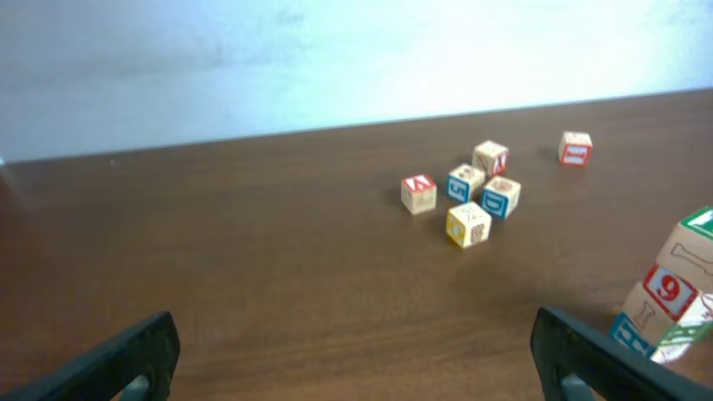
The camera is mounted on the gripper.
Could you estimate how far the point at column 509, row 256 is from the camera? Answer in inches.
13.8in
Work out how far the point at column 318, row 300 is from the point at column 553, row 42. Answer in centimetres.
54.3cm
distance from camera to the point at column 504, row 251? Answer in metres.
0.358m
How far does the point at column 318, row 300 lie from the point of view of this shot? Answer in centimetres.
32.5cm
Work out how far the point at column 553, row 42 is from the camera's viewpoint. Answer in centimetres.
56.9cm
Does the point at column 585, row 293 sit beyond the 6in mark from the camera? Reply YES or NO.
YES
